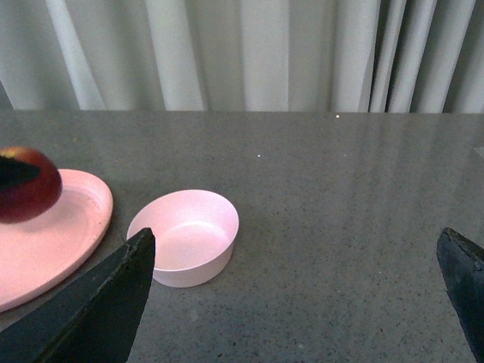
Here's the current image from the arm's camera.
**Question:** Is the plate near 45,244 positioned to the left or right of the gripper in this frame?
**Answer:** left

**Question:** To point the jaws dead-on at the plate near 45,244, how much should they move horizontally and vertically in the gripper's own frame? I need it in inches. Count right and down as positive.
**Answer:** -11.0, 8.8

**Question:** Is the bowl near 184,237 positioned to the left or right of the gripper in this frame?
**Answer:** left

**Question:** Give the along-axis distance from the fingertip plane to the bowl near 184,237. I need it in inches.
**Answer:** 9.4

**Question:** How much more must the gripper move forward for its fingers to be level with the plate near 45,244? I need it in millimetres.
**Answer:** 227

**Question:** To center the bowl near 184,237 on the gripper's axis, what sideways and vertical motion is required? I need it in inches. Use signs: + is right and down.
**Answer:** -4.4, 8.7

